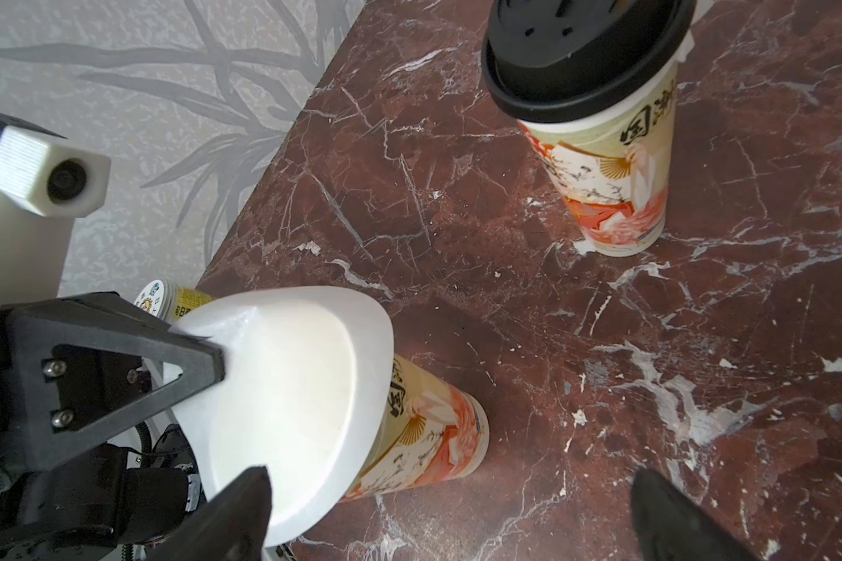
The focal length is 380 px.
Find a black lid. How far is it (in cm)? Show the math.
Pixel: (591, 15)
Opposite edges: (488, 27), (688, 27)
Size in the image = 688 - 488 = 200 px
Actual size ≈ 7.9 cm
Depth = focal length * actual size / size in the image = 380 * 7.9 / 200 = 15.0 cm
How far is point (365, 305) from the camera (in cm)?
18.0
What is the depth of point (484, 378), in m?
0.31
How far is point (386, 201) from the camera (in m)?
0.45
